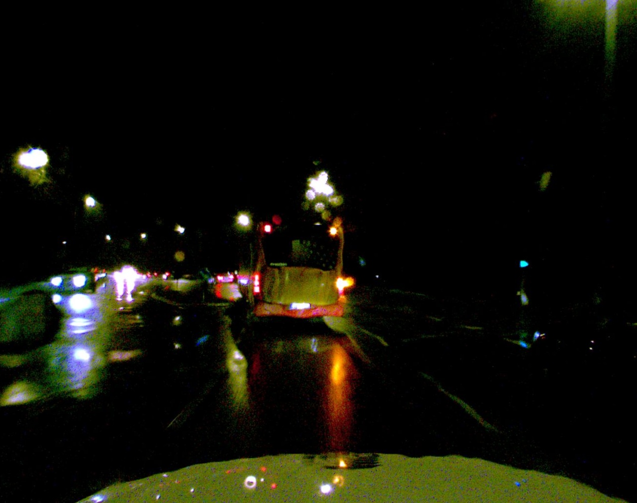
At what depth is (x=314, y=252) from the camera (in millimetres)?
13217

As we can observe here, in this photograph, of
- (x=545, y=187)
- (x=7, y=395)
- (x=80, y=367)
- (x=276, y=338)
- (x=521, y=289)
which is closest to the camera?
(x=7, y=395)

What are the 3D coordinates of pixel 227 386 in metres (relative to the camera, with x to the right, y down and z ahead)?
(-1.25, 1.86, 6.62)

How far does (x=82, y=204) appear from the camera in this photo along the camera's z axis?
40.0 metres

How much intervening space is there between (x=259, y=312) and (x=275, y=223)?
7.86 feet

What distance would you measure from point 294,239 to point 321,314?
2166 millimetres

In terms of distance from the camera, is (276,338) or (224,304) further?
(224,304)

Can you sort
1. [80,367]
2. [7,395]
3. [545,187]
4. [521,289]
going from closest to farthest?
1. [7,395]
2. [80,367]
3. [545,187]
4. [521,289]

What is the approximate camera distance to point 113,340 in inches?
409

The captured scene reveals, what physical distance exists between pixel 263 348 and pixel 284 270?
2144mm

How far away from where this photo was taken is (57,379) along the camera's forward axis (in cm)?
685

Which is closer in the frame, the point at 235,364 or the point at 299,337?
the point at 235,364

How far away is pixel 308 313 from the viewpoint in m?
13.1

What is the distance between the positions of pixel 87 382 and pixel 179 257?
15.8 m

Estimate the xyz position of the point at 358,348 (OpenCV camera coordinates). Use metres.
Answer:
(0.85, 2.00, 9.86)

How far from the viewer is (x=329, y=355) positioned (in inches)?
516

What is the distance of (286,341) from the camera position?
1298 cm

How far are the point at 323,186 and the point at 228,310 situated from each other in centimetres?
2219

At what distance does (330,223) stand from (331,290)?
1838 millimetres

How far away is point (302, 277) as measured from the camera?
515 inches

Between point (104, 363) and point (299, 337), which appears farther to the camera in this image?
point (299, 337)

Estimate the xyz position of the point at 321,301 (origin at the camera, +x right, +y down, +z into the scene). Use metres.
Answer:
(0.12, 1.36, 13.13)

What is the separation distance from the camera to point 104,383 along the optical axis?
661cm
